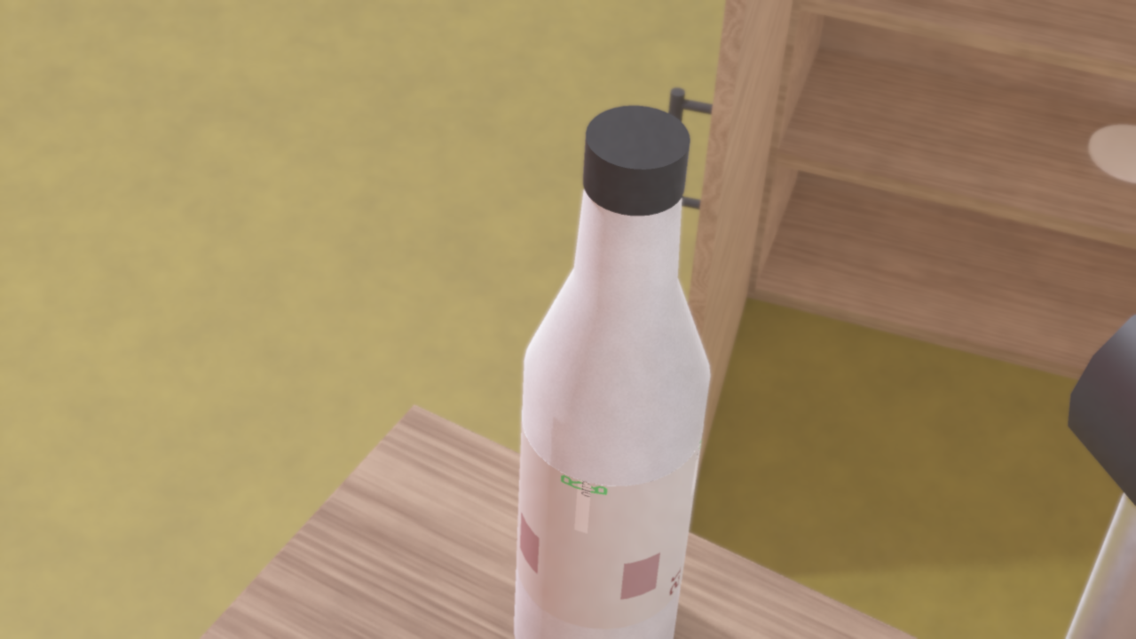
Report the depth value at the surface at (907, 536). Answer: approximately 1662 mm
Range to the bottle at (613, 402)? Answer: approximately 534 mm
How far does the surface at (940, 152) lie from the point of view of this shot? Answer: approximately 1773 mm
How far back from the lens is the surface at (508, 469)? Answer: approximately 711 mm
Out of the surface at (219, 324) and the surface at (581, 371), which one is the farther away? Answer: the surface at (219, 324)
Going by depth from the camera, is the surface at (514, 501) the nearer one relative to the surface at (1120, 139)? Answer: yes
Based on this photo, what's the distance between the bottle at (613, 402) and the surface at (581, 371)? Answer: approximately 14 mm
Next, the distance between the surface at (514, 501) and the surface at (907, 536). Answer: approximately 1032 mm
